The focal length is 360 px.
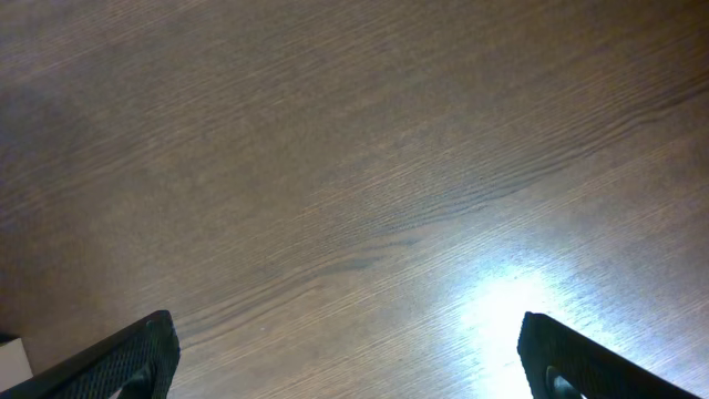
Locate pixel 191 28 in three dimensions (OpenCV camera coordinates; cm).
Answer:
(-14.2, -15.1, 31.7)

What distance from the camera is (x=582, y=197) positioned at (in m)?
0.35

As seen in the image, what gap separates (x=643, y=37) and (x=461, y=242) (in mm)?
268

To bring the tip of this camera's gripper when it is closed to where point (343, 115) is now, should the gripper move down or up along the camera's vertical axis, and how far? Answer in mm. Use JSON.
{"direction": "up", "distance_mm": 110}

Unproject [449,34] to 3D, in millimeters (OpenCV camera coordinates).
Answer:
(91, -152, 333)

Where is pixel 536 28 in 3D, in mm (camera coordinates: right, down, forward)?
(176, -162, 339)

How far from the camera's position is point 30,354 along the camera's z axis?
0.32m

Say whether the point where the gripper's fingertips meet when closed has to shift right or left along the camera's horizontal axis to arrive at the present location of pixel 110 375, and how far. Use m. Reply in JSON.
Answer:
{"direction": "left", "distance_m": 0.046}

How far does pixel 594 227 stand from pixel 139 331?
1.298 feet

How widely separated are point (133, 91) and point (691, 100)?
0.53 metres

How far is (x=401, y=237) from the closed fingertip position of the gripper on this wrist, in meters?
0.25

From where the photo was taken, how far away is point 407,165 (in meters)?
0.34

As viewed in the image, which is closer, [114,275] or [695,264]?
[114,275]

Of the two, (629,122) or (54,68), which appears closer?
(54,68)

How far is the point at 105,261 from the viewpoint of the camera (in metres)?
0.32

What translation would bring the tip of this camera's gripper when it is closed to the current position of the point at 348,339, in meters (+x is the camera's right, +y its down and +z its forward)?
(-0.003, 0.098, 0.243)

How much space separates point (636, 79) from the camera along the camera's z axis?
34.8 centimetres

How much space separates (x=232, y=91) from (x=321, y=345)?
24.7 centimetres

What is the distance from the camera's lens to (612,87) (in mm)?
347

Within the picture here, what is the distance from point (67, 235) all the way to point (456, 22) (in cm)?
40.3

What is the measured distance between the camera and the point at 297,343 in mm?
334

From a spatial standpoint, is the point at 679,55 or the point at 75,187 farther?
the point at 679,55

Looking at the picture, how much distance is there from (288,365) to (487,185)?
0.829ft

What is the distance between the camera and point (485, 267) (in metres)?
0.34

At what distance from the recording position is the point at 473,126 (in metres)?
0.34
